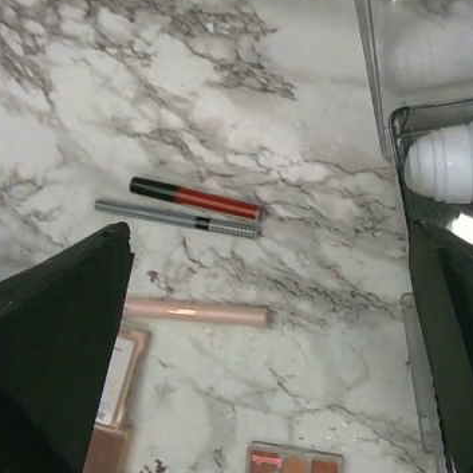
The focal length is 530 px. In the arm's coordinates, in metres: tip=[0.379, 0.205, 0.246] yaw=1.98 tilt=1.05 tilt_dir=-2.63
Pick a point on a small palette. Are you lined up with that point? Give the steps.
Small palette: pixel (271, 462)
Spot straight below the gripper: (346, 247)
Gap right in the image: about -0.056 m
Gap up in the image: about -0.145 m
Image right, in the arm's axes = (cos(yaw), sin(yaw)) = (cos(1.98), sin(1.98)) = (-0.398, 0.917)
Image up, in the arm's axes = (-sin(yaw), cos(yaw)) = (-0.917, -0.398)
Move = gap right * image right + gap up * image up = -0.056 * (-0.398, 0.917) + (-0.145) * (-0.917, -0.398) = (0.155, 0.006) m
New position = tip + move = (0.379, 0.205) + (0.155, 0.006) = (0.534, 0.211) m
Length of the move = sqrt(0.155^2 + 0.006^2) = 0.155 m
Lined up (within 0.02 m)? 0.155 >= 0.02, so no
